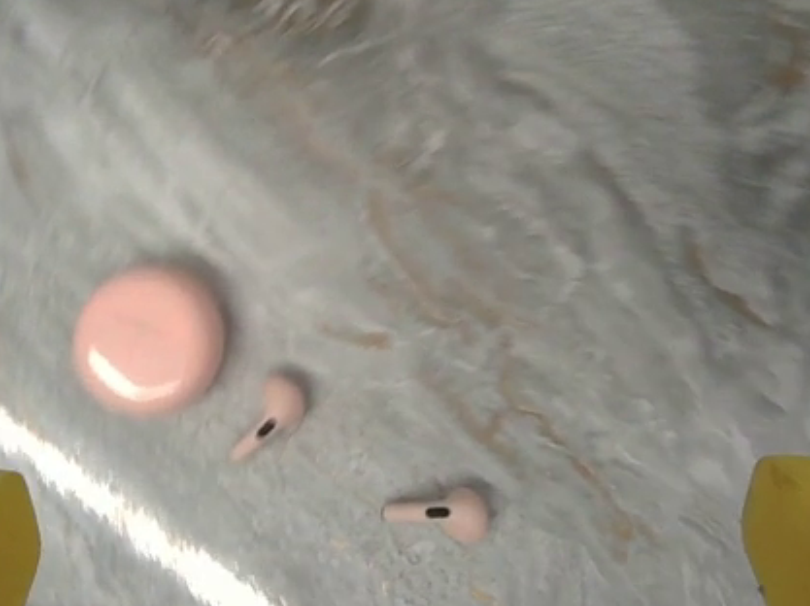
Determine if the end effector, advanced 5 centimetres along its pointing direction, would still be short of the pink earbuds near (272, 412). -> Yes.
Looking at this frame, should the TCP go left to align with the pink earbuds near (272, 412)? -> Yes.
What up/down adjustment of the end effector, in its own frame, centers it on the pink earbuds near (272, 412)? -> Down: 8.9 centimetres.
